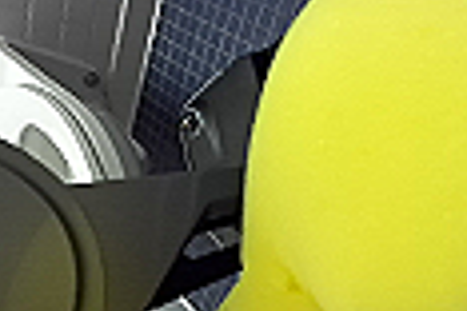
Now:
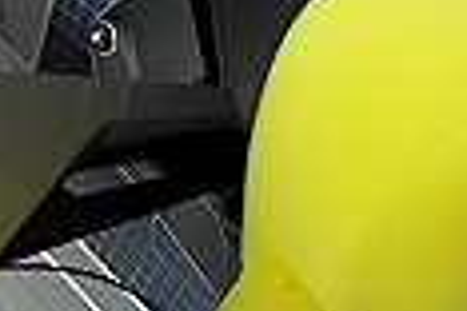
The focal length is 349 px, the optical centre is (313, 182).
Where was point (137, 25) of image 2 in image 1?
[217, 109]
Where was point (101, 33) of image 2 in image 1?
[189, 119]
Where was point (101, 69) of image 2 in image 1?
[191, 152]
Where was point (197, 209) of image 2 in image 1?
hidden
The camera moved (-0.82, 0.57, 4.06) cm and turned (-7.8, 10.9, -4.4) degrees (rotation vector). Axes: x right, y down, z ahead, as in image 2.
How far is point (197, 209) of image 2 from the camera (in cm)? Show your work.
Same point in image 1: hidden, so can't triangulate
Depth by eye ≈ 52.1 cm
